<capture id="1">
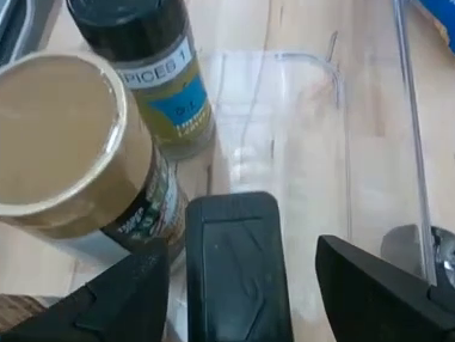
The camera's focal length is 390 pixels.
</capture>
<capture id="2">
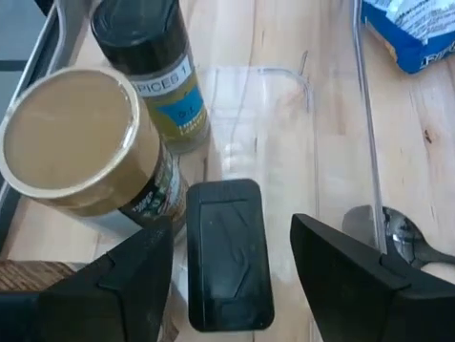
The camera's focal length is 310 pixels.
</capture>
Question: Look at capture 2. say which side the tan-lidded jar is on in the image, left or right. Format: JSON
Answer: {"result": "left"}

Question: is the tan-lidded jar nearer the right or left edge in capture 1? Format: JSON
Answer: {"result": "left"}

